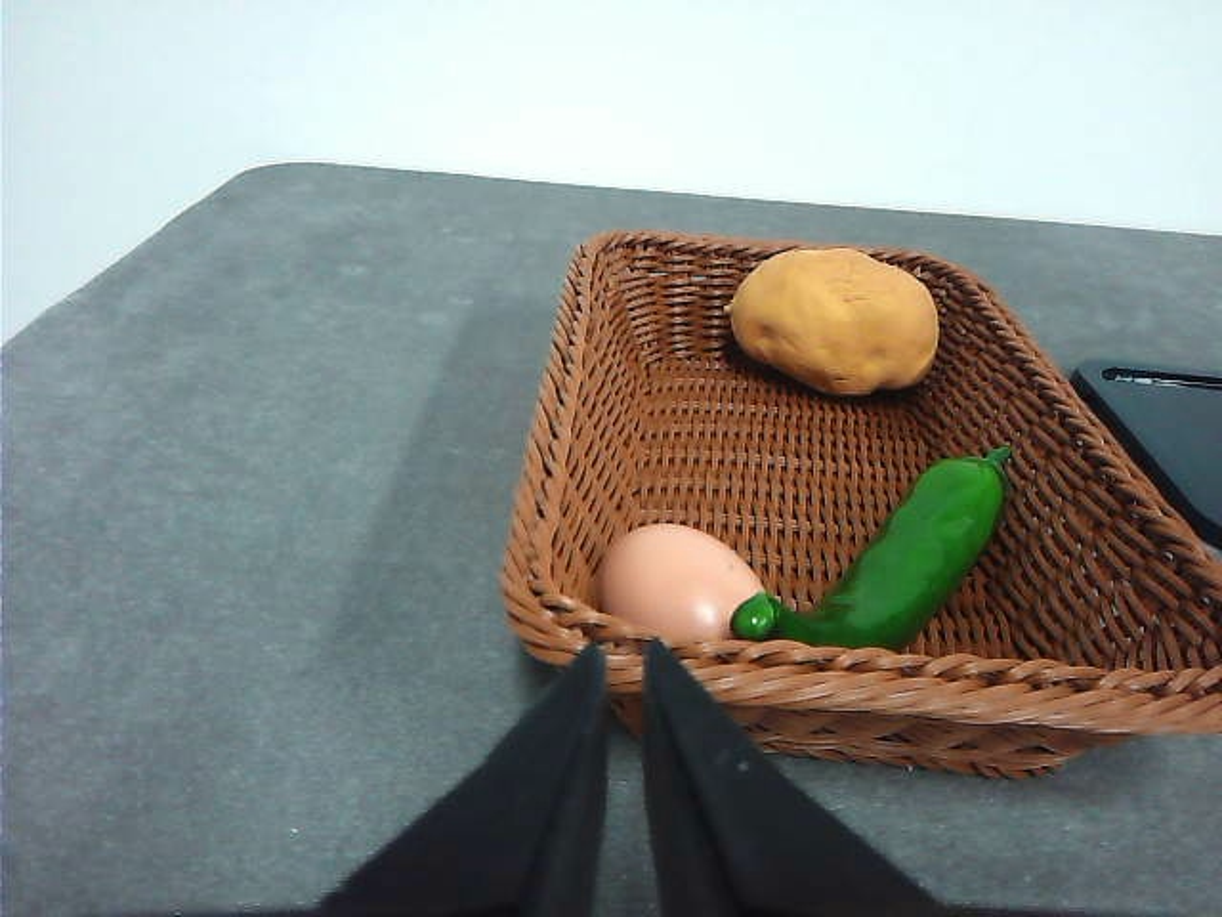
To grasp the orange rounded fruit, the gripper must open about 6 cm.
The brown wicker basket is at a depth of 27 cm.
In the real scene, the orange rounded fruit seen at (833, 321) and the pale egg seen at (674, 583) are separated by 18 cm, point to point.
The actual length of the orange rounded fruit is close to 9 cm.
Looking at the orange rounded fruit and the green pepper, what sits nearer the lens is the green pepper.
